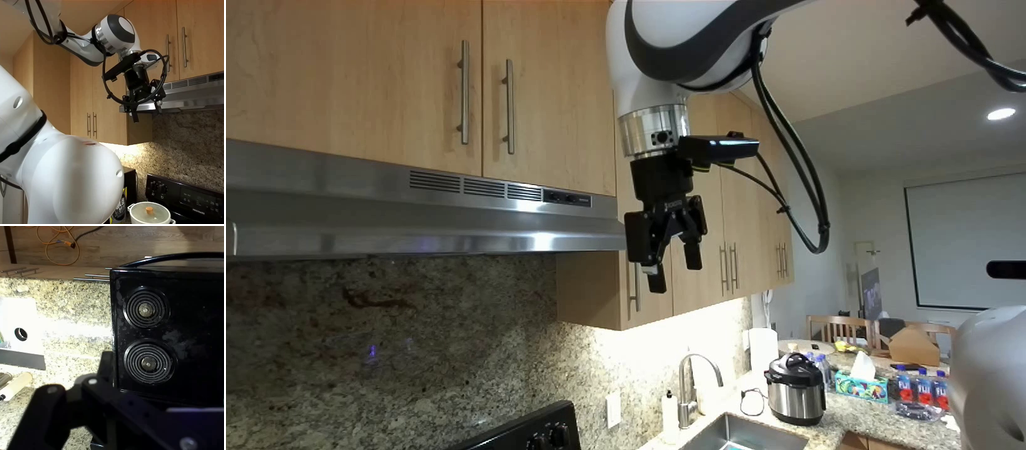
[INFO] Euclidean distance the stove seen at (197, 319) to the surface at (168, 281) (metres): 0.171
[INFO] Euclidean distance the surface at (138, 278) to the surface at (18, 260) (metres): 1.529
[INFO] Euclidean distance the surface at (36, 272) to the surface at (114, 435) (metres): 1.235
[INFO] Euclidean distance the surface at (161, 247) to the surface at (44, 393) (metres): 1.638
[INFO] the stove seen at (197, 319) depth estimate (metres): 0.793
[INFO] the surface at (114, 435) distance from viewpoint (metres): 0.099
